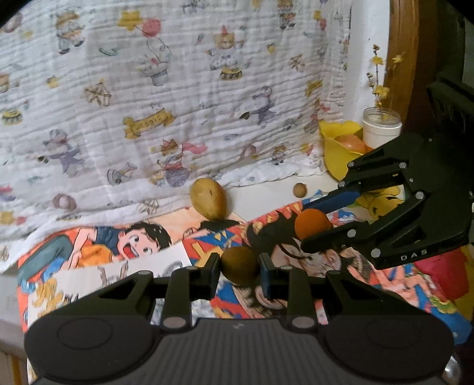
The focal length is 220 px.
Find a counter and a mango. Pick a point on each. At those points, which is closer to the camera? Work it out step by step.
Counter: pixel (267, 198), depth ≈ 38.9 cm
Mango: pixel (209, 199), depth ≈ 31.6 cm
Comparison: 31.6 < 38.9
Closer to the camera: mango
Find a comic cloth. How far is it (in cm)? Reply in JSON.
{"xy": [89, 252], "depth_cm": 25.3}
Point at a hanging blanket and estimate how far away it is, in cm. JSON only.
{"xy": [178, 88], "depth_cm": 25.3}
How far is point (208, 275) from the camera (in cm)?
11.5
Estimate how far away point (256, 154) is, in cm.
39.3
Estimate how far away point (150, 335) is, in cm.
4.9
